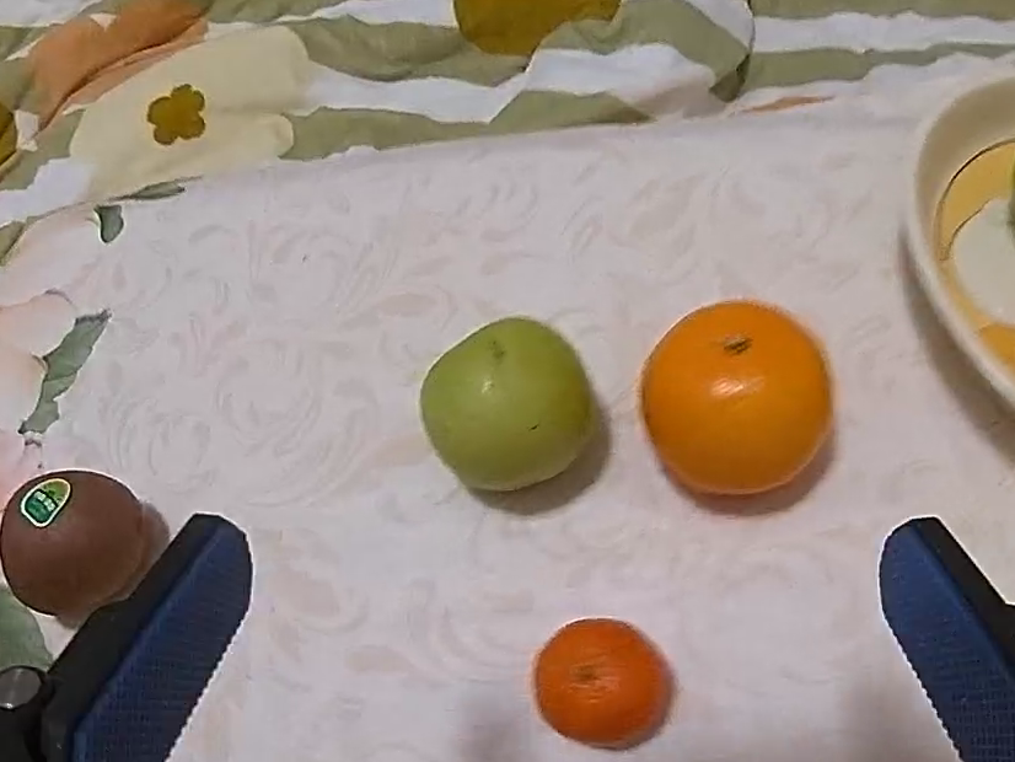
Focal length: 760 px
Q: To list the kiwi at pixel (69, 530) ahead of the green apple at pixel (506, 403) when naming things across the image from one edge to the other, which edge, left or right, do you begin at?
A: left
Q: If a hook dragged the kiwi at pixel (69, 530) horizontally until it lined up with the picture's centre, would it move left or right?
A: right
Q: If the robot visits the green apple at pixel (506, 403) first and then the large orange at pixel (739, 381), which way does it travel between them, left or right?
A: right
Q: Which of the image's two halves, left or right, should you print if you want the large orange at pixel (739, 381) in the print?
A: right
